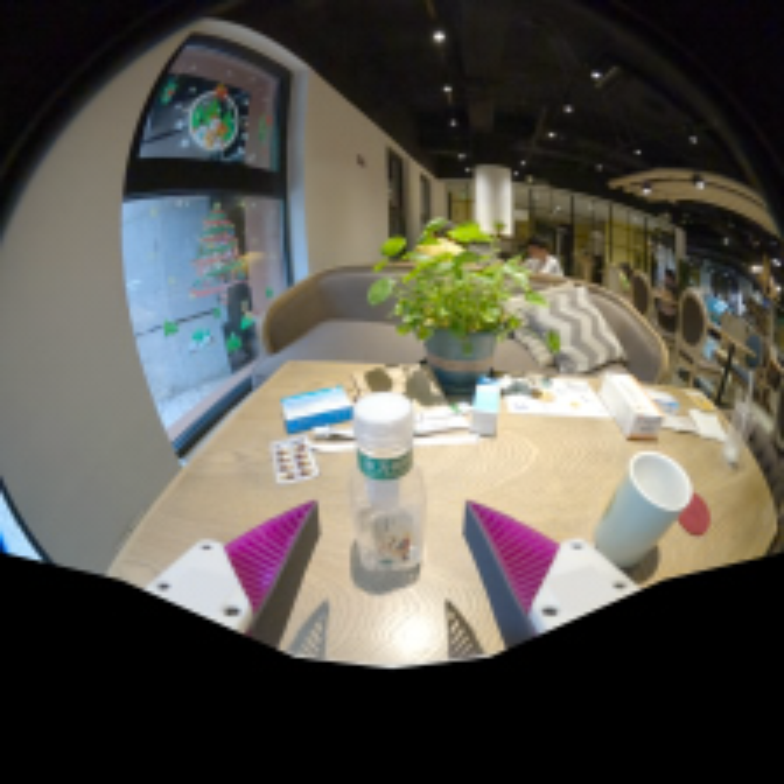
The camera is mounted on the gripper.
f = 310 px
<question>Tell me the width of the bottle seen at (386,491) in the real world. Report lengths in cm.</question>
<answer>Something like 5.0 centimetres.</answer>
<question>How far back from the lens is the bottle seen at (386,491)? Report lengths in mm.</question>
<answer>The bottle seen at (386,491) sits about 203 millimetres away.</answer>
